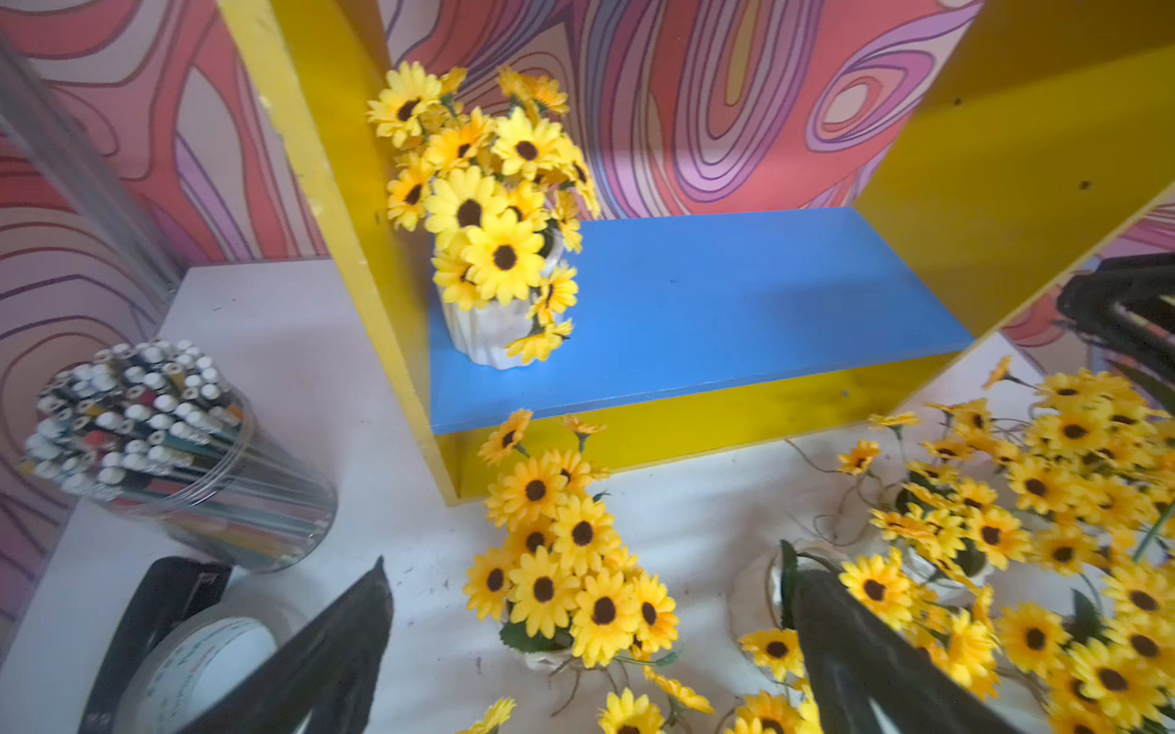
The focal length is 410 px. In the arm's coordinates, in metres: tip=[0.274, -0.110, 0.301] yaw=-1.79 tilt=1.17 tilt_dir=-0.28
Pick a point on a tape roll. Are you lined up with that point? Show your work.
Tape roll: pixel (202, 662)
Spot straight below the gripper: (538, 687)
Error right in the picture ≈ -0.244 m
Error up in the picture ≈ 0.011 m
Picture right, in the arm's axes = (cos(yaw), sin(yaw)) = (cos(-1.79), sin(-1.79)) = (-0.217, -0.976)
Picture up, in the arm's axes = (-sin(yaw), cos(yaw)) = (0.976, -0.217)
Move = error right × picture right + error up × picture up = -0.244 × (-0.217, -0.976) + 0.011 × (0.976, -0.217) = (0.064, 0.236) m
Goal = tip + move = (0.274, -0.110) + (0.064, 0.236) = (0.338, 0.126) m
Distance to move = √(0.064² + 0.236²) = 0.245 m
Lined up (within 0.02 m)? 0.245 ≥ 0.02, so no
